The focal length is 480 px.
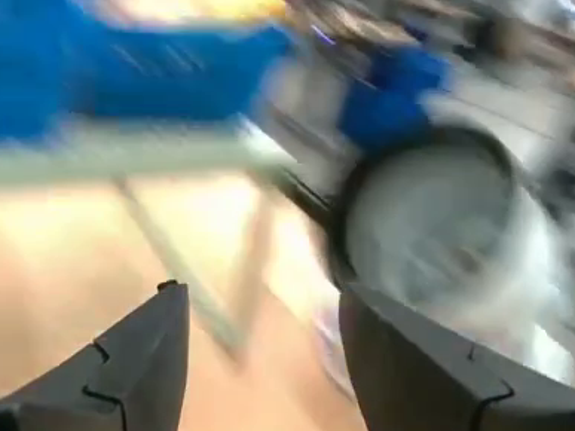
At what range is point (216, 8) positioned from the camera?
0.25m

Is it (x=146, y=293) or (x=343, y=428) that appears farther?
(x=146, y=293)

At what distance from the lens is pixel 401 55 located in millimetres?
3019

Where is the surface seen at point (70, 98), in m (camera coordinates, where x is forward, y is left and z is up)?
(0.216, 0.104, 0.056)

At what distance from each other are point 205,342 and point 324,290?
0.13m

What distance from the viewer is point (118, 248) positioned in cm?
39.2

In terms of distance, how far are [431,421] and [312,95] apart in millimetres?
3200

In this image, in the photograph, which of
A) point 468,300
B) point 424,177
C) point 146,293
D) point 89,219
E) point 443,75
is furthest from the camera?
point 443,75

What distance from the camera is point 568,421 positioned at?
0.05m

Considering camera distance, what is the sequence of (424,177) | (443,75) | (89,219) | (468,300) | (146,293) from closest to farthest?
(468,300) < (424,177) < (146,293) < (89,219) < (443,75)

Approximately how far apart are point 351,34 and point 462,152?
8.171ft

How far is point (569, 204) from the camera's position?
2.58 m

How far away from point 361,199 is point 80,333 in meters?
0.20

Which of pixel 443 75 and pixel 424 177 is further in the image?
pixel 443 75

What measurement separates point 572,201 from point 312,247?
8.235ft

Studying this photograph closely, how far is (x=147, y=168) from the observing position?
21.5cm

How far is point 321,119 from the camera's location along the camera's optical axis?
329.7cm

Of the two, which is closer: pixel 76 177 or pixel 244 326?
pixel 76 177

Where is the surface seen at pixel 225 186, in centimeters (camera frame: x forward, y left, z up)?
(53.6, 7.2, 3.3)

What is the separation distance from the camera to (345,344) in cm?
10.3

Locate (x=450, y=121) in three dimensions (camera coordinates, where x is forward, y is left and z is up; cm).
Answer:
(26.9, -8.5, 5.0)

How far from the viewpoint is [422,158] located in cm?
29.3

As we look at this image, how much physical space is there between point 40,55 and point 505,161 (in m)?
0.21
